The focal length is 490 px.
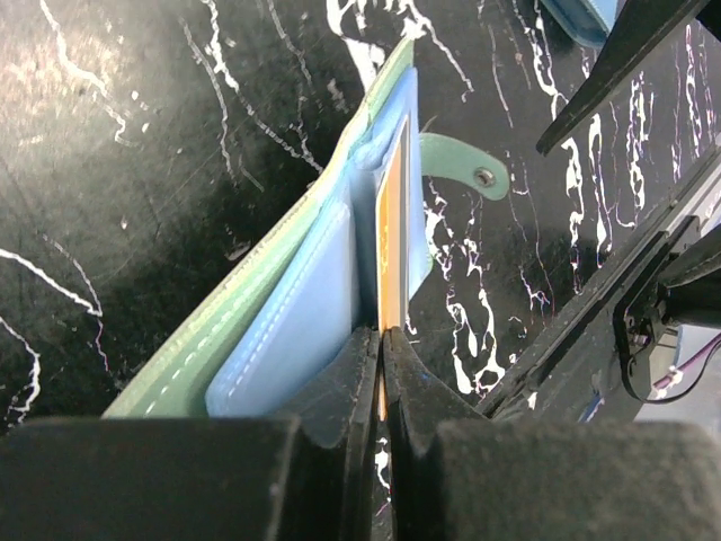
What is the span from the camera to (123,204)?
145 mm

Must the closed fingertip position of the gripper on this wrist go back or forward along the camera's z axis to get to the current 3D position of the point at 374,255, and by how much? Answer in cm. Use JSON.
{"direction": "back", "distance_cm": 2.6}

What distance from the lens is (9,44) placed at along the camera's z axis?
4.97 inches

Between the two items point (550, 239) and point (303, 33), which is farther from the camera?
point (550, 239)

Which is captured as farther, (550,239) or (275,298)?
(550,239)

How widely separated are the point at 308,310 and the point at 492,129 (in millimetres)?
188

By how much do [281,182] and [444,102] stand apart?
99mm

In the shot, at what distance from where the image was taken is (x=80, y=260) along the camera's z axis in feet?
0.457

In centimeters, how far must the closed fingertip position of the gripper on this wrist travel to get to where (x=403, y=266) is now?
2.2

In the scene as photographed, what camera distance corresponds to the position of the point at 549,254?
304 mm

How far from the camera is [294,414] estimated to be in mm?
80

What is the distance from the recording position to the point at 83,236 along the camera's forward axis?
13.9 cm

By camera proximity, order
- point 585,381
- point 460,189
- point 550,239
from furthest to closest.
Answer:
point 585,381, point 550,239, point 460,189

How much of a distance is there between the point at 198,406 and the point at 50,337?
0.069 m

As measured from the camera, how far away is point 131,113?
0.475ft

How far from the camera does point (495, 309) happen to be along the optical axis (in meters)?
0.271

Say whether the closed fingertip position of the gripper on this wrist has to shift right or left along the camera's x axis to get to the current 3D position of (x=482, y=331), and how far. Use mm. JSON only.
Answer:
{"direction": "right", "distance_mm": 61}

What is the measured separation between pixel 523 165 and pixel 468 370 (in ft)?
0.400

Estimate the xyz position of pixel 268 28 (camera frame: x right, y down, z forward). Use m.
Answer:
(-0.032, -0.083, 0.170)

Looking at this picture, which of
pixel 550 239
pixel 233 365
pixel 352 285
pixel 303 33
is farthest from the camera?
pixel 550 239

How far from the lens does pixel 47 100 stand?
132 mm

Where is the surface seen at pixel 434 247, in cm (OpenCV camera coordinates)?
(3.6, -1.1, 23.3)

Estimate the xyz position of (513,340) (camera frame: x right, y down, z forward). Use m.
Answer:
(0.091, 0.042, 0.285)

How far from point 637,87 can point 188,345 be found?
0.412 m

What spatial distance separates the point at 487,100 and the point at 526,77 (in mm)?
42

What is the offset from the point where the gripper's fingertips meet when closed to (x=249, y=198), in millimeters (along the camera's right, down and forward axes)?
(-44, -44, 21)

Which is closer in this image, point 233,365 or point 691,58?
point 233,365
